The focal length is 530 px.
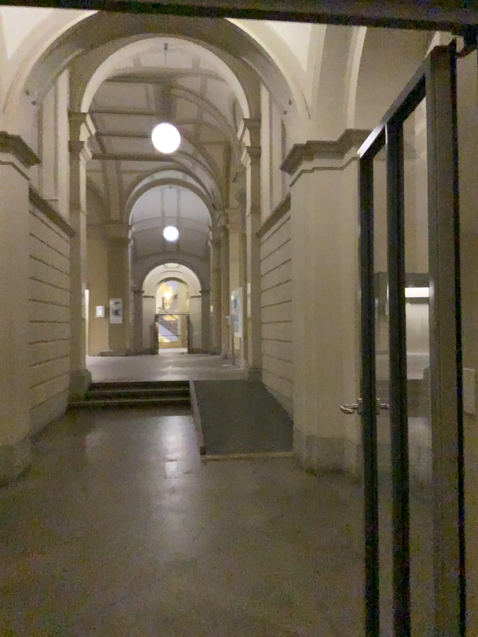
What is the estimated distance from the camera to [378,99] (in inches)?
183

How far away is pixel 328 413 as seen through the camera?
4.87 metres

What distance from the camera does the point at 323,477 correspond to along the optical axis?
186 inches

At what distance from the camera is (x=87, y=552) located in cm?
321

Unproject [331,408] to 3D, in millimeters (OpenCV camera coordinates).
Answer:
(848, 879, 4840)

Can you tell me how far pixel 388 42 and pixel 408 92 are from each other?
11.7ft

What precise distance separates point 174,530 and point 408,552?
7.14 ft

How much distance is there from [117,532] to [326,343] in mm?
2417

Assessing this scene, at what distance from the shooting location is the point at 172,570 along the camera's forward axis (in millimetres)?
2973

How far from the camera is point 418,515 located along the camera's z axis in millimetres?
1640

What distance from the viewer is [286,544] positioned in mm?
3289

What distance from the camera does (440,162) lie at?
54.8 inches

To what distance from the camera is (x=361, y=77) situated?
4711mm

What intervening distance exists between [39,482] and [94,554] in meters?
1.70

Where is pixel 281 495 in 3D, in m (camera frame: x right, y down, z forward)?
(0.35, 1.46, 4.24)

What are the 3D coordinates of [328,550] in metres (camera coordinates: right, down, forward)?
(0.55, 1.44, 3.20)
